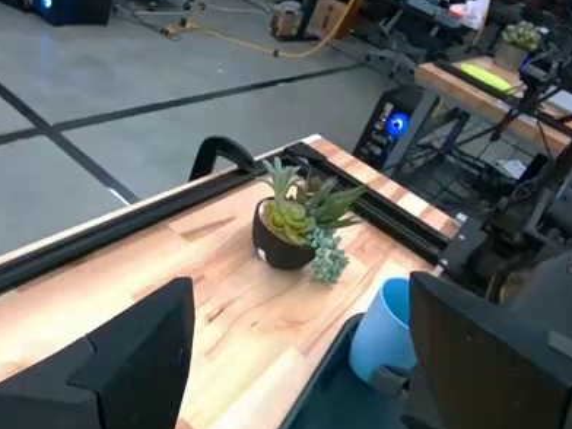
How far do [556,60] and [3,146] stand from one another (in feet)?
7.122

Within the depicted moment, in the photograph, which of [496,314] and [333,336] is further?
[333,336]

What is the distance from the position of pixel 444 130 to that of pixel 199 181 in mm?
2705

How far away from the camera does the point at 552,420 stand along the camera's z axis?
0.063m

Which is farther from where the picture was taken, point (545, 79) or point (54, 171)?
point (54, 171)

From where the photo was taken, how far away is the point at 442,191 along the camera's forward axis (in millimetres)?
2712

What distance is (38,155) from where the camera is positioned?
6.456ft

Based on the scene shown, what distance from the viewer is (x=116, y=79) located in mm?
2762

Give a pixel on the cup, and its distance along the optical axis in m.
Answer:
[383, 333], 0.476 m

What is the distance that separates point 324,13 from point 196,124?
2.854 meters

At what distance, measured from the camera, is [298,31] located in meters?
4.708

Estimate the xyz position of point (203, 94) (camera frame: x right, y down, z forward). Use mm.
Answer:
(-539, -780, 3032)

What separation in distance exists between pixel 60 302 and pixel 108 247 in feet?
0.320

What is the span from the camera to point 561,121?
5.920ft

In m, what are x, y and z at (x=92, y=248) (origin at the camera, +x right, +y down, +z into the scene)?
(-0.218, 0.039, 0.518)

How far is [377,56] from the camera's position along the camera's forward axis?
15.597 feet

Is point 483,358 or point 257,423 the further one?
point 257,423

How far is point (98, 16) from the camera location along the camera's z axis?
3.276m
